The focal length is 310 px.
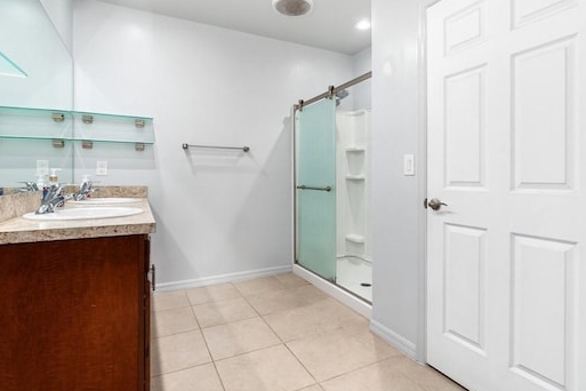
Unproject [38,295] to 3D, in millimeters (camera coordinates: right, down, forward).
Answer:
(-825, 323, 1072)

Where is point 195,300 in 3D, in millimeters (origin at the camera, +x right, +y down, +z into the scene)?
(-806, 872, 2706)

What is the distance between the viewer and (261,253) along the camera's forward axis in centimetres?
331

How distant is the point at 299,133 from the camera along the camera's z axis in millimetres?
3292

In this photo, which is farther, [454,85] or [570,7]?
[454,85]

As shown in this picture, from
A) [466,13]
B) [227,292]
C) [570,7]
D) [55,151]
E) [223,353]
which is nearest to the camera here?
[570,7]

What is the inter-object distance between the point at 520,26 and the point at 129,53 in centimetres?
285

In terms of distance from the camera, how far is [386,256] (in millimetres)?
1936

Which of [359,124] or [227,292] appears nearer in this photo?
[227,292]

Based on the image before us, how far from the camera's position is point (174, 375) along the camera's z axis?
1674 millimetres

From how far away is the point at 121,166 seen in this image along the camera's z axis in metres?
2.73

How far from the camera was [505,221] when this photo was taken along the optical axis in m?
1.29

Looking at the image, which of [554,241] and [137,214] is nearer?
[554,241]

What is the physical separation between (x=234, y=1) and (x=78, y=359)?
2637 millimetres

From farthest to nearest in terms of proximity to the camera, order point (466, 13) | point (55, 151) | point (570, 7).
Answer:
point (55, 151), point (466, 13), point (570, 7)

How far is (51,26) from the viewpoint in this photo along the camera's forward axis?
198 centimetres

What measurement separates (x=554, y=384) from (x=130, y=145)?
3.08m

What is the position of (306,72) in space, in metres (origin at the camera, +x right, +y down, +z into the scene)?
(0.16, -1.38, 3.46)

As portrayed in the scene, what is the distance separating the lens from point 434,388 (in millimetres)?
1502

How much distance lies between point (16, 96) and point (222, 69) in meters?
1.80

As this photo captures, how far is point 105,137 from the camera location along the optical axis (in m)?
2.68

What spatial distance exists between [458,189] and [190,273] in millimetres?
2451

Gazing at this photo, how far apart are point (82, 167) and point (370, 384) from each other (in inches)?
102
